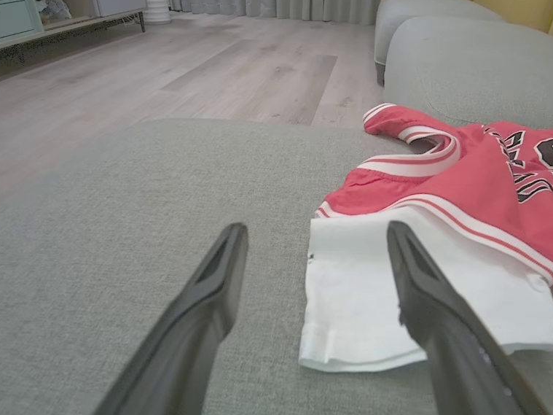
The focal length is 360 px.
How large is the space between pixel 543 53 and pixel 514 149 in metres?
0.66

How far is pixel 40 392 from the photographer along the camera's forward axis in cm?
16.8

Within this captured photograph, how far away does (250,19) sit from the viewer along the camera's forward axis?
3.18 metres

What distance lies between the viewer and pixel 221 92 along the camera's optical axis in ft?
5.23

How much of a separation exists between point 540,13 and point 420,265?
5.763 feet

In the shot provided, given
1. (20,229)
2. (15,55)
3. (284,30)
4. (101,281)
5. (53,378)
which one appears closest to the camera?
(53,378)

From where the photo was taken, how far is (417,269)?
8.1cm

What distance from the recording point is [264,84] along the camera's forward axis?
1686mm

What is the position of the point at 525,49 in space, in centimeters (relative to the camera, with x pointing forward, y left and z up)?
(78.7, -60.3, 38.4)

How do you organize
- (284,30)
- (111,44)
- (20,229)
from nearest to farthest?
1. (20,229)
2. (111,44)
3. (284,30)

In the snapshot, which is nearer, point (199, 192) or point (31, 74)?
point (199, 192)

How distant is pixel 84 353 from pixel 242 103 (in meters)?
1.40

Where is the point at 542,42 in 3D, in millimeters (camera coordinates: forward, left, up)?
(900, -743, 464)

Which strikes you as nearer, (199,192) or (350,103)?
(199,192)

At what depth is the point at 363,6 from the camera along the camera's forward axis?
310.1 cm

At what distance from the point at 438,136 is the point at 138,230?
0.26 metres

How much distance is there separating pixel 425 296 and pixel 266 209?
19.4 cm

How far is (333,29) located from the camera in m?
2.87

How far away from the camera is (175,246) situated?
239 mm

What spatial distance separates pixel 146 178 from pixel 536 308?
0.30m

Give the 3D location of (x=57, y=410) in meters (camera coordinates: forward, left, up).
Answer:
(0.161, 0.094, -0.088)

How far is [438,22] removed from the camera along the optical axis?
3.717ft

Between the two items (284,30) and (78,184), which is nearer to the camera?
(78,184)
